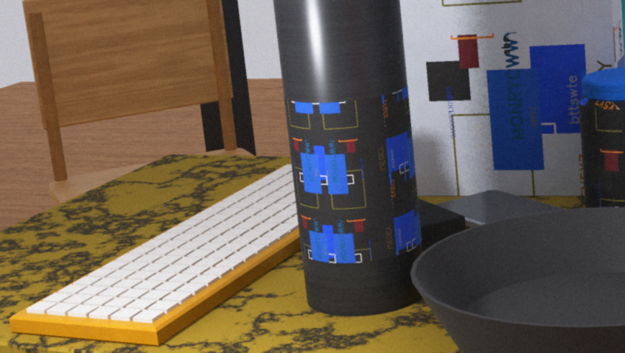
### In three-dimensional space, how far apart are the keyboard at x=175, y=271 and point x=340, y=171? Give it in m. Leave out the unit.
0.187

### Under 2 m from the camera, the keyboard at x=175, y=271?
yes

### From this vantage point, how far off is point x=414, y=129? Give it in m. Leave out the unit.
1.213

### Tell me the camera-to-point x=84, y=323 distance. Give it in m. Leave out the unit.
0.948

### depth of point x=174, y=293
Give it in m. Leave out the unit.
0.979

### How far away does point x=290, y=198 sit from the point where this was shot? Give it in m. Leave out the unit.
1.204

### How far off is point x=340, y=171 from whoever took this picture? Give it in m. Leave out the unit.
0.915

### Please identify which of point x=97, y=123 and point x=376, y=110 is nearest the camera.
point x=376, y=110

